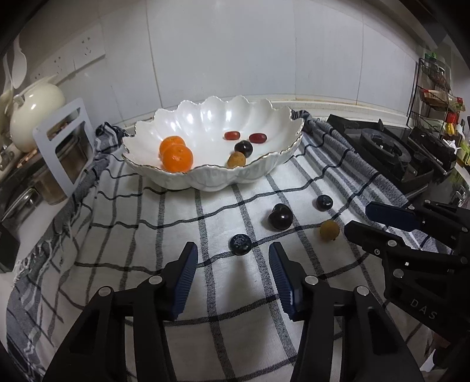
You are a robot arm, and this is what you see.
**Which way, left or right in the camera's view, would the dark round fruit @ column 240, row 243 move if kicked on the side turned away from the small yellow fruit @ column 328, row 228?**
right

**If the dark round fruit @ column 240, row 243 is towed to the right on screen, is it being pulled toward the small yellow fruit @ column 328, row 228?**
yes

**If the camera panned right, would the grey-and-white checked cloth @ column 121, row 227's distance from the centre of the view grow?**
yes

